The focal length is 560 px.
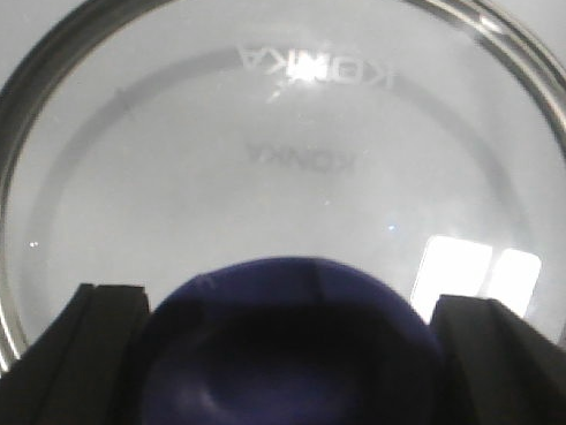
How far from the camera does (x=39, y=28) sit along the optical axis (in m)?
0.161

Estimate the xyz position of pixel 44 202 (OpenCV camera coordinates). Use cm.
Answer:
(-7.3, -0.3, 17.6)

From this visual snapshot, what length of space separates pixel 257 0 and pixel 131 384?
4.46 inches

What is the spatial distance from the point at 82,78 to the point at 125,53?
0.048 ft

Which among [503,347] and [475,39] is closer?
[503,347]

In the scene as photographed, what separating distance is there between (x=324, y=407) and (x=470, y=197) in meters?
0.106

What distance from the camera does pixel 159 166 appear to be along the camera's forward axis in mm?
173

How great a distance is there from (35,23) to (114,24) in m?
0.033

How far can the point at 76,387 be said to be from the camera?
0.266ft

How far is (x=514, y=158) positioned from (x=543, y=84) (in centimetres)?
3.2

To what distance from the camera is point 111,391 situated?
80 mm

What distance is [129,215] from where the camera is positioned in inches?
6.98

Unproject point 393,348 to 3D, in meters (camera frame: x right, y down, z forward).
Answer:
(0.018, 0.022, 0.091)

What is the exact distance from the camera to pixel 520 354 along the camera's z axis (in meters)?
0.089

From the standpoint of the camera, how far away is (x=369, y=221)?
179 mm

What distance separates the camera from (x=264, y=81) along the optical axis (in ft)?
0.548

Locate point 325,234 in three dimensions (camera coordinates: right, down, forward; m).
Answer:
(0.014, 0.007, 0.180)

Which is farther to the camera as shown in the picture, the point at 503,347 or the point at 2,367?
the point at 2,367

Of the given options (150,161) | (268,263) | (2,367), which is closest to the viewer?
(268,263)

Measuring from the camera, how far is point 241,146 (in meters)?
0.172

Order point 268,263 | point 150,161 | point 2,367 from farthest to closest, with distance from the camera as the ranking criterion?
point 150,161
point 2,367
point 268,263

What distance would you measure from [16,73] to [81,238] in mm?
58
